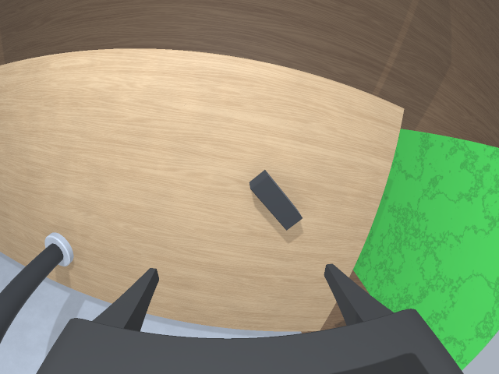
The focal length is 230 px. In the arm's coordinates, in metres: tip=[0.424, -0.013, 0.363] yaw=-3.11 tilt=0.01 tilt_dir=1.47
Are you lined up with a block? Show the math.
Block: pixel (275, 199)
Spot straight below the gripper: (239, 173)
Error right in the image ≈ 0.057 m
Error up in the image ≈ -0.035 m
Image right, in the arm's axes = (cos(yaw), sin(yaw)) = (cos(-3.11), sin(-3.11)) = (-1.000, -0.032)
Image up, in the arm's axes = (-sin(yaw), cos(yaw)) = (0.032, -1.000)
Move = error right * image right + error up * image up = 0.057 * (-1.000, -0.032) + (-0.035) * (0.032, -1.000) = (-0.058, 0.033) m
New position = tip + move = (0.424, -0.013) + (-0.058, 0.033) = (0.366, 0.020) m
Length of the move = sqrt((-0.058)^2 + 0.033^2) = 0.067 m
Lined up (within 0.02 m)? 0.067 >= 0.02, so no
